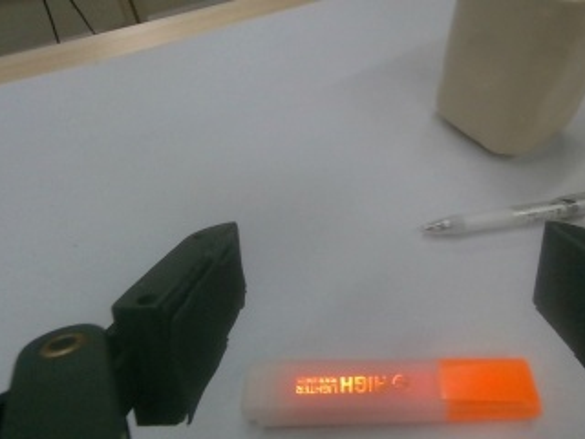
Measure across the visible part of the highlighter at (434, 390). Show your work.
Actual span ~ 12.2 cm
Edge pixels: (245, 395), (538, 388)
Span in the image = sqrt((538 - 245)**2 + (395 - 388)**2) = 293 px
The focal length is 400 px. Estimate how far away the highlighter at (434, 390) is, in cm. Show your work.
Depth = focal length * actual span / span in the image = 400 * 12.2 / 293 = 16.7 cm
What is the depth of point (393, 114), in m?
0.304
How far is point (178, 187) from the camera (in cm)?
24.8
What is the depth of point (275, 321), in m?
0.194
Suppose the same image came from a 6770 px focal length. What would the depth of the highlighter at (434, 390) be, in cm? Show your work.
Depth = focal length * actual span / span in the image = 6770 * 12.2 / 293 = 281.9 cm
